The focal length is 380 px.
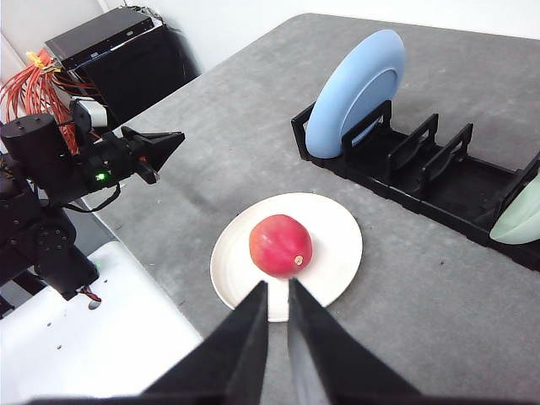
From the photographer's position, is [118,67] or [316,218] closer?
[316,218]

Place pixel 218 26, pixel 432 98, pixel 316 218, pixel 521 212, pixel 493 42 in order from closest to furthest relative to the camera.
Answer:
pixel 521 212 < pixel 316 218 < pixel 432 98 < pixel 493 42 < pixel 218 26

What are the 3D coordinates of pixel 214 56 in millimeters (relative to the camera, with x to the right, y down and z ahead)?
(-274, -631, 1673)

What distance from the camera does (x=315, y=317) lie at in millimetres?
97

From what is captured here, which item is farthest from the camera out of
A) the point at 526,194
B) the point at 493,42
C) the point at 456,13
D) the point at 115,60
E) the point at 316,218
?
the point at 115,60

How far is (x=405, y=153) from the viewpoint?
1.740 ft

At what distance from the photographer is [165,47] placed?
173.4 centimetres

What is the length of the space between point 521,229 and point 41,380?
57.4cm

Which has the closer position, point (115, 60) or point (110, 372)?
point (110, 372)

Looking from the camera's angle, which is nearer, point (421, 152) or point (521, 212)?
point (521, 212)

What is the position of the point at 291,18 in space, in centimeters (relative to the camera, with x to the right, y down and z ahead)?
(4.1, -52.6, 110.6)

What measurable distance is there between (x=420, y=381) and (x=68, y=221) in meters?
0.475

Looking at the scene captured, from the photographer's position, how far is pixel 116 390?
44.8 cm

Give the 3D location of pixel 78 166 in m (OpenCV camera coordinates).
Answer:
(-0.251, -0.044, 0.483)

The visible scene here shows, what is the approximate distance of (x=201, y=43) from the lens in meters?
1.680

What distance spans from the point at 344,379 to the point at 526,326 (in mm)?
398

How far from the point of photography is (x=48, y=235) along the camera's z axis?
0.493 meters

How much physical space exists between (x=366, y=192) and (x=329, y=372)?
1.656ft

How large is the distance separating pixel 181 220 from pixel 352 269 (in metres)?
0.301

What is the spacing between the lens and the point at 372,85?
1.644 ft

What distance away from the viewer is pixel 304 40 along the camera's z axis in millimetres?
980

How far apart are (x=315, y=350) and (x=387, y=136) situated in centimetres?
57.5

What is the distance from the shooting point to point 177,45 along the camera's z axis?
5.911ft
